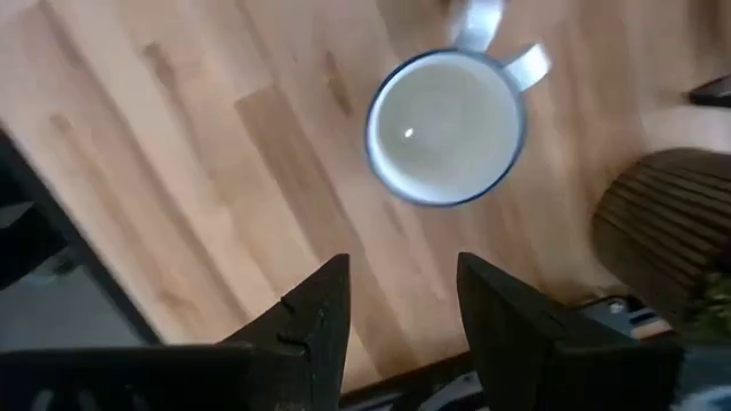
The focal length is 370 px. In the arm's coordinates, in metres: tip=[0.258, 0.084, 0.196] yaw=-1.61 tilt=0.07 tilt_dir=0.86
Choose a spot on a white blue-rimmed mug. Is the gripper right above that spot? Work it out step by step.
White blue-rimmed mug: at (446, 127)
Spot straight below the gripper: (400, 153)
Gap right in the picture ~ 0.036 m
Gap up in the picture ~ 0.020 m
Picture right, in the arm's axes = (cos(yaw), sin(yaw)) = (cos(-1.61), sin(-1.61)) = (-0.039, -0.999)
Picture up, in the arm's axes = (-sin(yaw), cos(yaw)) = (0.999, -0.039)
Move = gap right * picture right + gap up * picture up = 0.036 * (-0.039, -0.999) + 0.020 * (0.999, -0.039) = (0.019, -0.037) m
Goal = tip + move = (0.258, 0.084) + (0.019, -0.037) = (0.277, 0.047) m
Length of the move = sqrt(0.019**2 + (-0.037)**2) = 0.042 m
Lined up (within 0.02 m)? 0.042 >= 0.02, so no
